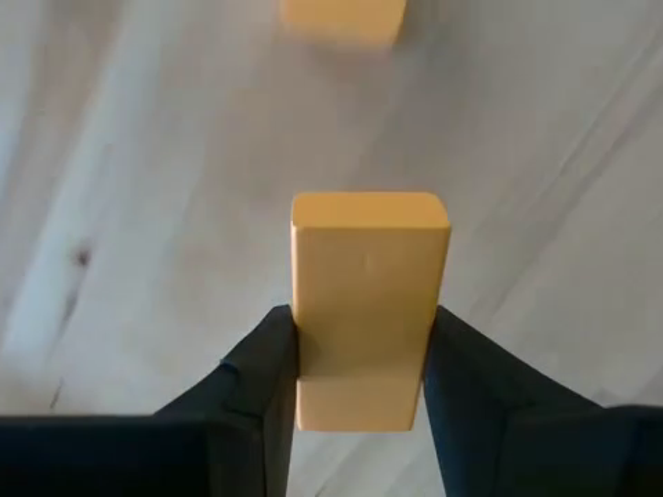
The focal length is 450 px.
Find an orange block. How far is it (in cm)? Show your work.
Position in the image: (368, 262)
Endpoints: (292, 312), (435, 312)
Size in the image = 435 − 292 = 143 px
Real size ≈ 2.9 cm
Depth = focal length × real size ÷ size in the image = 450 × 2.9 ÷ 143 = 9.1 cm
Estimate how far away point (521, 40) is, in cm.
13.2
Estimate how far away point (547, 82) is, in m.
0.14
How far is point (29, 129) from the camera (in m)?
0.15
